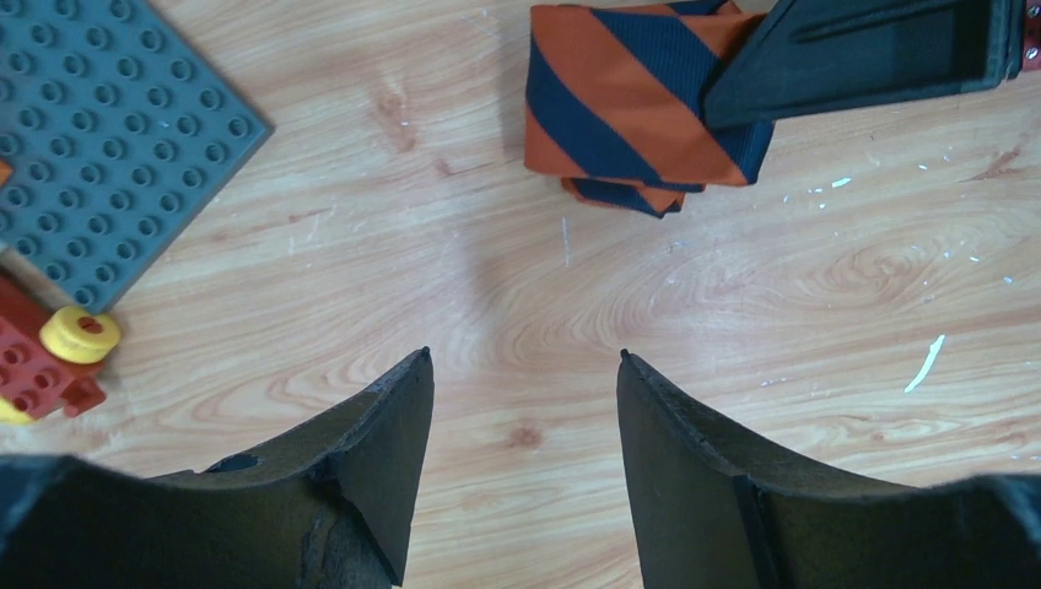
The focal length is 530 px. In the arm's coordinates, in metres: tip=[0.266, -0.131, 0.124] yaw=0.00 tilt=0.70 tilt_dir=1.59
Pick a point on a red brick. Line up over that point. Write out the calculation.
Red brick: pixel (37, 368)
Going straight down, the gripper lands at: (529, 291)
Offset right in the picture ≈ -0.223 m
Offset up in the picture ≈ -0.034 m
Picture right, in the arm's axes = (cos(yaw), sin(yaw)) = (cos(0.00), sin(0.00)) = (1.000, 0.000)
Picture up, in the arm's axes = (-sin(yaw), cos(yaw)) = (0.000, 1.000)
Move = offset right × picture right + offset up × picture up = -0.223 × (1.000, 0.000) + (-0.034) × (0.000, 1.000) = (-0.223, -0.034) m
New position = tip + move = (0.266, -0.131) + (-0.223, -0.034) = (0.043, -0.165) m
Distance to move = √((-0.223)² + (-0.034)²) = 0.226 m
Lined up already (within 0.02 m)? 0.226 ≥ 0.02, so no
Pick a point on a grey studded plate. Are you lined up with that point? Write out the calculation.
Grey studded plate: pixel (111, 135)
Going straight down, the gripper lands at: (529, 291)
Offset right in the picture ≈ -0.186 m
Offset up in the picture ≈ 0.070 m
Picture right, in the arm's axes = (cos(yaw), sin(yaw)) = (cos(0.00), sin(0.00)) = (1.000, 0.000)
Picture up, in the arm's axes = (-sin(yaw), cos(yaw)) = (0.000, 1.000)
Move = offset right × picture right + offset up × picture up = -0.186 × (1.000, 0.000) + 0.070 × (0.000, 1.000) = (-0.186, 0.070) m
New position = tip + move = (0.266, -0.131) + (-0.186, 0.070) = (0.080, -0.061) m
Distance to move = √((-0.186)² + 0.070²) = 0.199 m
Lined up (within 0.02 m)? 0.199 ≥ 0.02, so no
